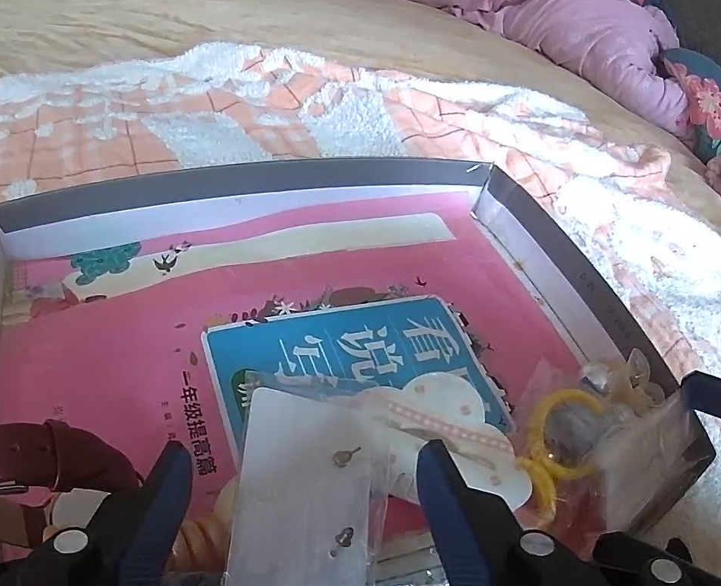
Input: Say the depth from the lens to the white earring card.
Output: about 4.6 inches
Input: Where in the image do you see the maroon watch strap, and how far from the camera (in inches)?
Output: (30, 461), 3.1 inches
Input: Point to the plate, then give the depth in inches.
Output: not in the image
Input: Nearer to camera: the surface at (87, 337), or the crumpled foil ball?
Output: not in frame
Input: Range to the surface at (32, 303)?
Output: about 7.1 inches
